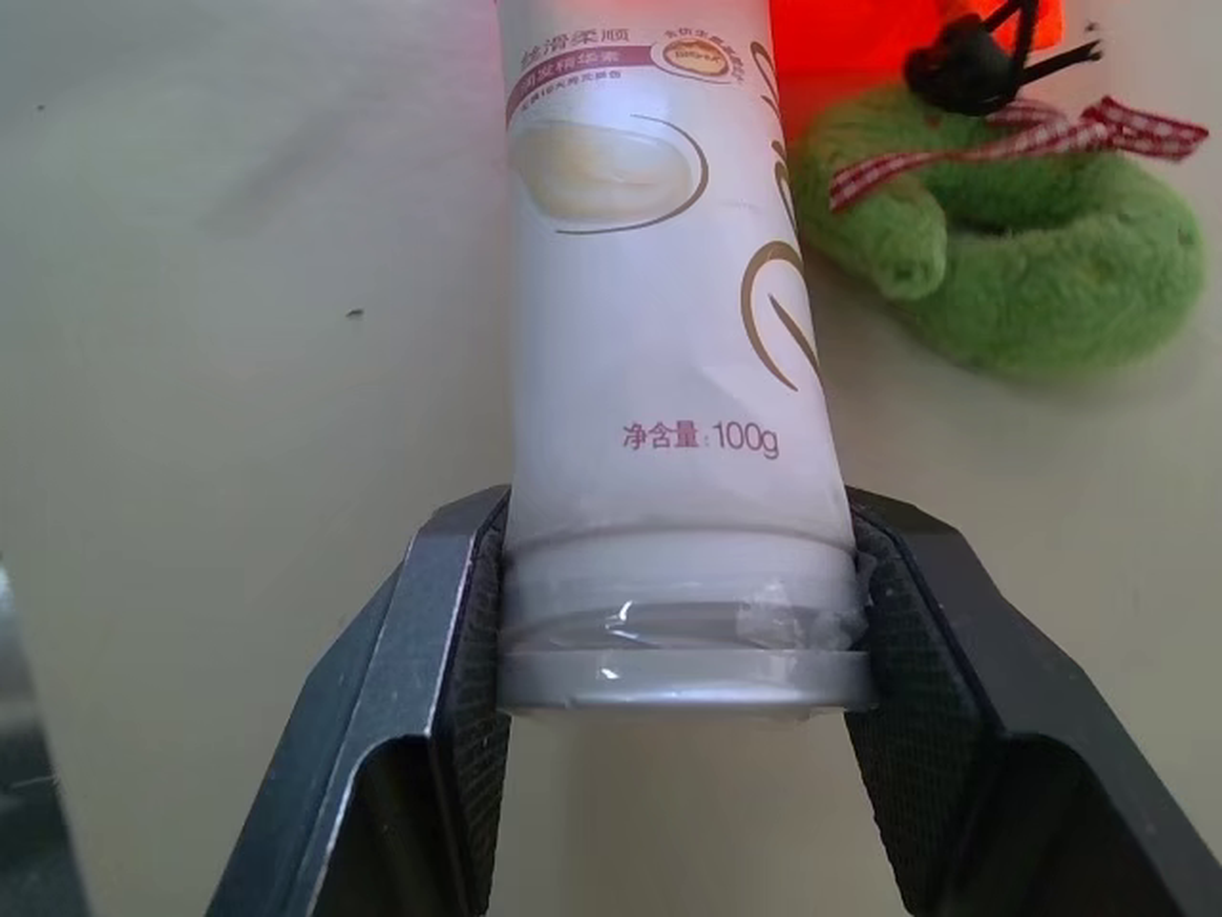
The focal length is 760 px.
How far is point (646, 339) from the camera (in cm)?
8.4
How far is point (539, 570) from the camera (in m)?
0.075
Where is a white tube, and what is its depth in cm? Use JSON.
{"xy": [680, 574], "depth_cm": 7.1}
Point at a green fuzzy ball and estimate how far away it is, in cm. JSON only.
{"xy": [1054, 262], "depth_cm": 13.2}
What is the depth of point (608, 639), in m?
0.069
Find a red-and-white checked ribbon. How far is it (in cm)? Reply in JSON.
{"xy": [1110, 125], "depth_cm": 14.1}
